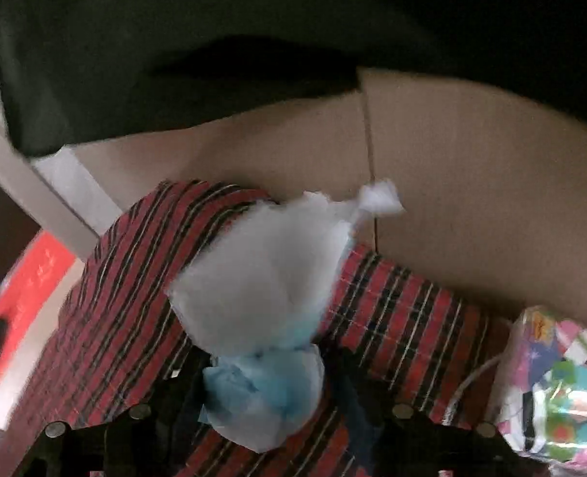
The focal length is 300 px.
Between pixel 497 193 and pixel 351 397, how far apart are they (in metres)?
0.079

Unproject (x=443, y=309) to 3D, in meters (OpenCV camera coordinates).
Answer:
(0.069, 0.030, 0.122)

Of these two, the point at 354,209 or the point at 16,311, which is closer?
the point at 354,209

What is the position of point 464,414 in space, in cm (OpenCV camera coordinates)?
(7.1, 6.7, 9.0)

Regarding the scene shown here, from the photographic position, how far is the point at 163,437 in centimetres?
6.0

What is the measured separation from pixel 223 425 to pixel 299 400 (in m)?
0.030

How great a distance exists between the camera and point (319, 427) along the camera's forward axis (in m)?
0.103

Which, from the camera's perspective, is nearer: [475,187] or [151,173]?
[475,187]

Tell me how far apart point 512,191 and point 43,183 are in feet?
1.838

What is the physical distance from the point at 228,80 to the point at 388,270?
0.109 m

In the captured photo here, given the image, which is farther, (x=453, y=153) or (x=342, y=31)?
(x=453, y=153)

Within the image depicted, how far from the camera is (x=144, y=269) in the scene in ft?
0.512

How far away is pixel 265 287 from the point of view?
0.098 m

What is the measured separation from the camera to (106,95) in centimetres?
9.5

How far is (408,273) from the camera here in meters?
0.135

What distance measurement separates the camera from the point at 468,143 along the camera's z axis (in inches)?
2.80

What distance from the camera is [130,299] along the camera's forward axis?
15.1 centimetres
